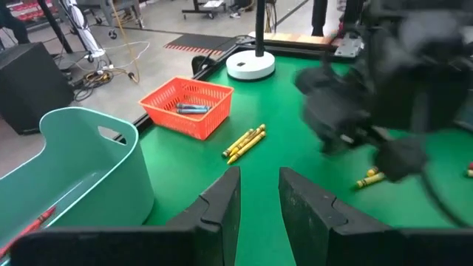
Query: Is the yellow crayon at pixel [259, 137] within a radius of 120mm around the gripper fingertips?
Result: Nope.
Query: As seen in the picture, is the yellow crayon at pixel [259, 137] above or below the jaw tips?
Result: Above.
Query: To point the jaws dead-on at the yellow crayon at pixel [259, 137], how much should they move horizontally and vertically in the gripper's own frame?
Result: Right: 24mm; down: 90mm.
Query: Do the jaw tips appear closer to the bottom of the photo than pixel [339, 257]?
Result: Nope.
